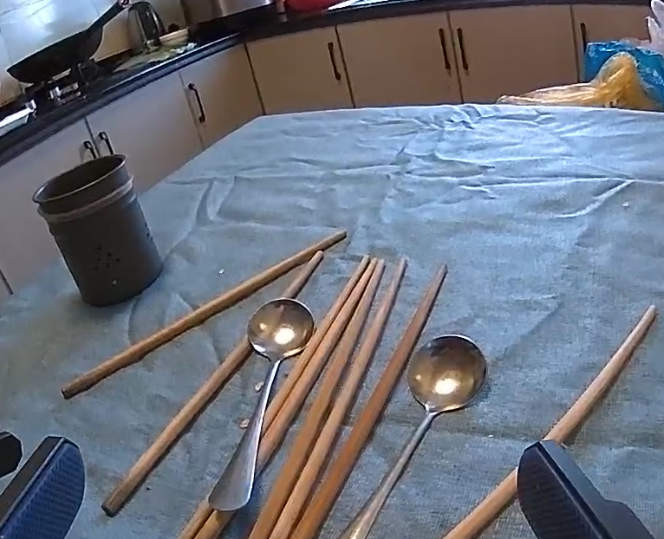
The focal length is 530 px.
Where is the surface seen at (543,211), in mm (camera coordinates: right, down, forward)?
(168, -47, 396)

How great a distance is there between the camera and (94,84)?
4.605 ft

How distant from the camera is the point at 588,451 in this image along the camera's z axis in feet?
0.695

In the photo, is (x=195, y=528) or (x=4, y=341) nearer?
(x=195, y=528)

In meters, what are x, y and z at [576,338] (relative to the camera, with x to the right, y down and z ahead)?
(0.138, 0.037, 0.275)

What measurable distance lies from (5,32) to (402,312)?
5.836 ft

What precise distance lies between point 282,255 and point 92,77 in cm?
139.6

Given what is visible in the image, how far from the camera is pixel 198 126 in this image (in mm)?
1588

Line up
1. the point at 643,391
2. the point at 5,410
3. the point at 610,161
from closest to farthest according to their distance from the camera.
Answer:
the point at 643,391 → the point at 5,410 → the point at 610,161

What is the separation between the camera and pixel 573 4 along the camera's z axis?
4.098ft

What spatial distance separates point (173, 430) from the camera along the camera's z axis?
26.6cm

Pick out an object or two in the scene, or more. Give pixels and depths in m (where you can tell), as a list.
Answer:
- dark perforated utensil holder [102, 240]: 0.379 m
- pale thin chopstick [509, 480]

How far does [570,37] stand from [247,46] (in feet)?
3.537

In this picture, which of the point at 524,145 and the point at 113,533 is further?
the point at 524,145

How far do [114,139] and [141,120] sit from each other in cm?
11.4

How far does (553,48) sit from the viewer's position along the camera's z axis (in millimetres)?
1349

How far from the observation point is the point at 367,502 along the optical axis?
0.705 feet

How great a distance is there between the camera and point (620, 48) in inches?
34.38
